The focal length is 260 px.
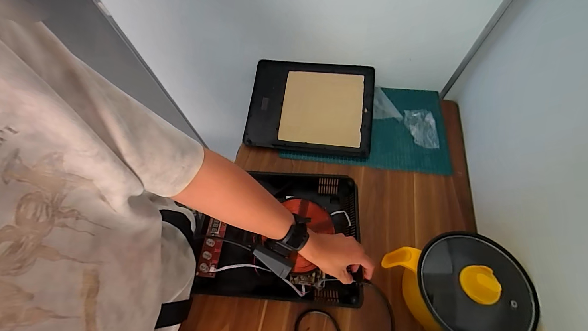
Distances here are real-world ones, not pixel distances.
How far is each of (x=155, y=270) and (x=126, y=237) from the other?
6.5 centimetres

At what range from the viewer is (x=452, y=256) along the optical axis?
18.91 inches

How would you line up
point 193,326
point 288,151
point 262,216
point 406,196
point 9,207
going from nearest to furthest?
1. point 9,207
2. point 262,216
3. point 193,326
4. point 406,196
5. point 288,151

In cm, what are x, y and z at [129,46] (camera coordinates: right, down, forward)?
(-54.7, -39.7, 86.1)

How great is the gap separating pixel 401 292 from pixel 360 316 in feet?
0.326

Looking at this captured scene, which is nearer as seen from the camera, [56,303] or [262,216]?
[56,303]

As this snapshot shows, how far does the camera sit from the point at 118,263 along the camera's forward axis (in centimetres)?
30.4

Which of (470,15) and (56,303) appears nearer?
(56,303)

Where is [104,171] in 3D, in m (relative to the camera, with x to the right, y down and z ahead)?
(-0.167, 0.005, 0.228)

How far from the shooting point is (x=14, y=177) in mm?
190

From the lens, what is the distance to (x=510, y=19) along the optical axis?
0.591 metres

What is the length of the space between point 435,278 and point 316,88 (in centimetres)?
57.5

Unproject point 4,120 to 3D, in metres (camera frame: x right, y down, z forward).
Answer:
(-0.195, -0.030, 0.174)

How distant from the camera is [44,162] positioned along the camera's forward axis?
0.207m

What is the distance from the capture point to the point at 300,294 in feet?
1.648

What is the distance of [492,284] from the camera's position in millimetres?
387

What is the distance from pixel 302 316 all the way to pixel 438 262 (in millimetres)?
282

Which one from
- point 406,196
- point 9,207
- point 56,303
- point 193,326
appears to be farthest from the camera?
point 406,196

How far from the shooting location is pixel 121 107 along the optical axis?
240mm

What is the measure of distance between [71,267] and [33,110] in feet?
0.513

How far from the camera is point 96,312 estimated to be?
0.848 feet

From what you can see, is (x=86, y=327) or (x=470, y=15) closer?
(x=86, y=327)

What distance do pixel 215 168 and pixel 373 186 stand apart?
17.67 inches
